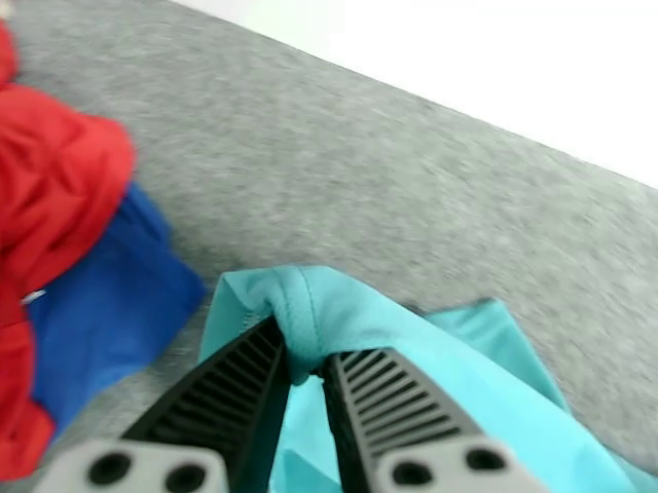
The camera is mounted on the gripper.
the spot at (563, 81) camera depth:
14.1in
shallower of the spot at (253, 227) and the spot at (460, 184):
the spot at (253, 227)
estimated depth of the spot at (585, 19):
12.6in
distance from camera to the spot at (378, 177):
14.1in
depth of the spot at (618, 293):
13.6in
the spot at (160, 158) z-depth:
13.0in
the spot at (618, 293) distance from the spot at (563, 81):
6.5in
